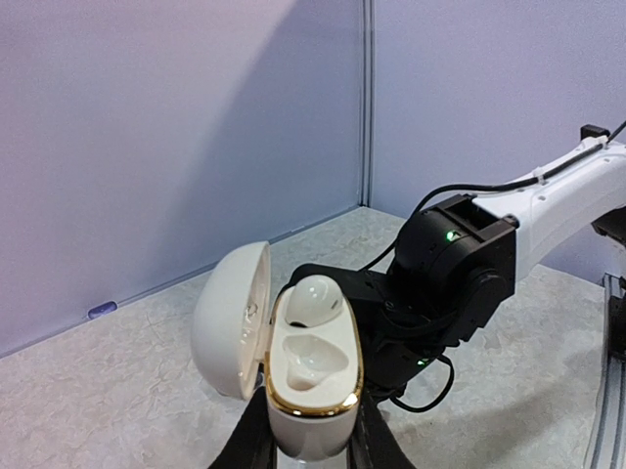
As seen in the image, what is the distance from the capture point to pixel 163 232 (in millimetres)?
600

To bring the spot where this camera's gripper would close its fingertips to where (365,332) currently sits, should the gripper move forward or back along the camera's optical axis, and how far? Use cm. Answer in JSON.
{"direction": "forward", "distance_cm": 11.1}

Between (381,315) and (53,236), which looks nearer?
(381,315)

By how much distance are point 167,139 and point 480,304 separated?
56.1 cm

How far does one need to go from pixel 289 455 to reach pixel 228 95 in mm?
653

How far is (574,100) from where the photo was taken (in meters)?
0.526

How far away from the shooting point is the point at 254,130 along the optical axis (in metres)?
0.686

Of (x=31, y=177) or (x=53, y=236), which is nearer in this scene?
(x=31, y=177)

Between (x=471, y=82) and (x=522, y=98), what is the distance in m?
0.133

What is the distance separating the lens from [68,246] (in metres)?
0.469

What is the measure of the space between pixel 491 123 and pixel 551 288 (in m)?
0.404

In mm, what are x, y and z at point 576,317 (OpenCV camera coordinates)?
(488, 161, 462)

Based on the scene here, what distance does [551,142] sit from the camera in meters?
0.598

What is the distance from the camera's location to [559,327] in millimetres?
444

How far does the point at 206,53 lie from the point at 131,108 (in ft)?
0.589

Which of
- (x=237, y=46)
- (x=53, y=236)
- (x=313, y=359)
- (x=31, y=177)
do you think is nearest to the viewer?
(x=313, y=359)

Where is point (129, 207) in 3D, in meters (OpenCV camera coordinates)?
(-0.324, -0.039, 0.537)

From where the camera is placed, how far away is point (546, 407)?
1.027 feet

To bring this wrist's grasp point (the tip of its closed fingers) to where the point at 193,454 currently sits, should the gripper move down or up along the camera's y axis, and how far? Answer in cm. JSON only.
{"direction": "down", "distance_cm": 19.5}

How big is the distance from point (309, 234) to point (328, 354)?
73.2 cm

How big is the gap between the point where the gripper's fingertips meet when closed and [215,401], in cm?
33.9

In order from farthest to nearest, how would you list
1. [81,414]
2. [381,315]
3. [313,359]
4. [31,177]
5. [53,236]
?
[53,236] > [31,177] > [81,414] > [381,315] > [313,359]

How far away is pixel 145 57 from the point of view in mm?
471

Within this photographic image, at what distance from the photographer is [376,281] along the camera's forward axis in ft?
0.734

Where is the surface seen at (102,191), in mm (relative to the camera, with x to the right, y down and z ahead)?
(-356, -66, 492)

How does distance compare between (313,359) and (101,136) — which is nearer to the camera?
(313,359)

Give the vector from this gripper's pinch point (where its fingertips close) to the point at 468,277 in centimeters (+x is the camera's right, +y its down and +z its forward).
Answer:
(9.3, -2.4, 8.8)
